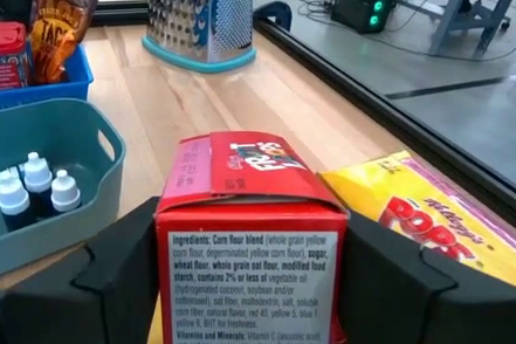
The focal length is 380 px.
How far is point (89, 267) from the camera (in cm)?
6.6
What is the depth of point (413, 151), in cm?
36.4
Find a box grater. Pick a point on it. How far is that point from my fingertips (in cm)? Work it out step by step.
Where the fingertips would meet: pixel (244, 215), depth ≈ 10.9 cm
Box grater: pixel (200, 29), depth ≈ 47.2 cm
Ahead = object depth - fingertip depth = 47.2 - 10.9 = 36.3 cm
Right of the fingertips ≈ -1.9 cm
Down from the fingertips ≈ -16.8 cm
Straight-line distance = sqrt(ahead^2 + right^2 + down^2) = sqrt(36.3^2 + (-1.9)^2 + (-16.8)^2) = 40.0 cm
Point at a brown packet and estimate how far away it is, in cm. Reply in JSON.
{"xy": [62, 5], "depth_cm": 34.4}
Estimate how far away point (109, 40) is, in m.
0.561
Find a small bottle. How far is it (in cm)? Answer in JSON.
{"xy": [64, 192], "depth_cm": 23.5}
